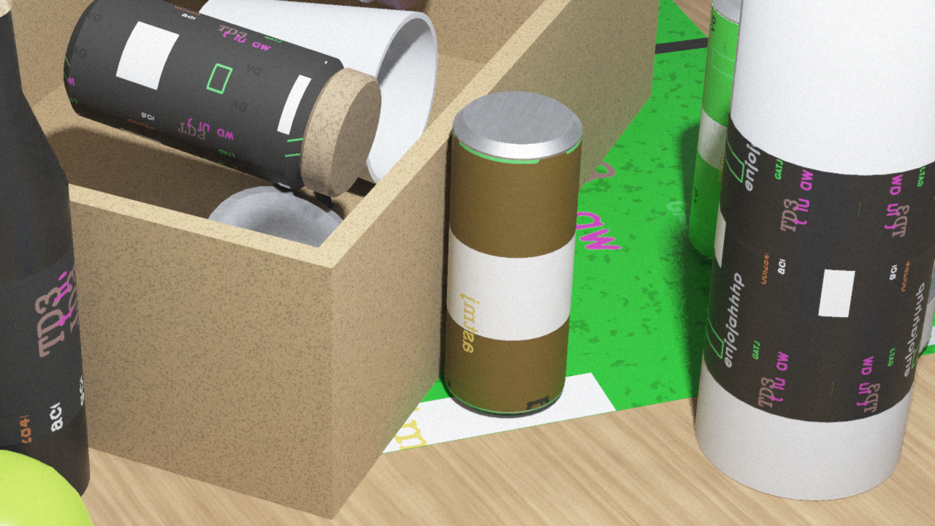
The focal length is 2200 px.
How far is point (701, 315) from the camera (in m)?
1.02
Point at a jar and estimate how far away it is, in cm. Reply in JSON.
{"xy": [223, 93], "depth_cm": 94.8}
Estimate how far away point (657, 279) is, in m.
1.04
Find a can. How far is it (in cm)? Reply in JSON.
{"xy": [511, 250], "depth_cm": 89.8}
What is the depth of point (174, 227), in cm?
84.1
